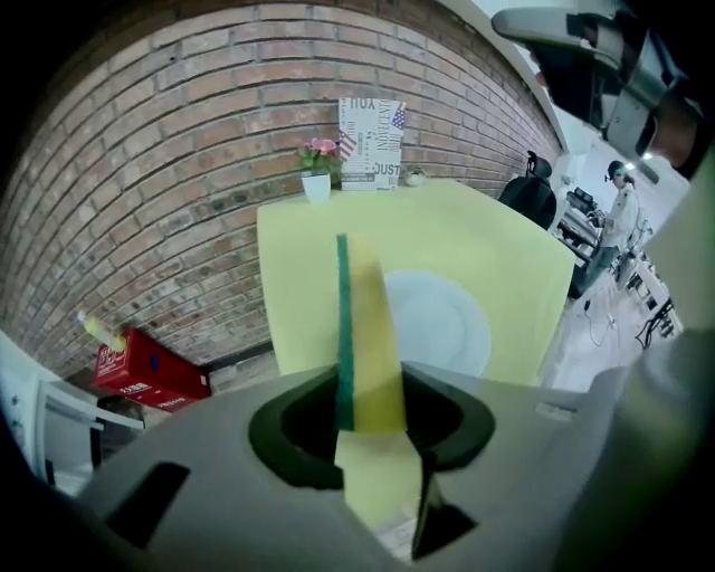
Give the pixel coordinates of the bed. I can't tell, because I don't see any bed.
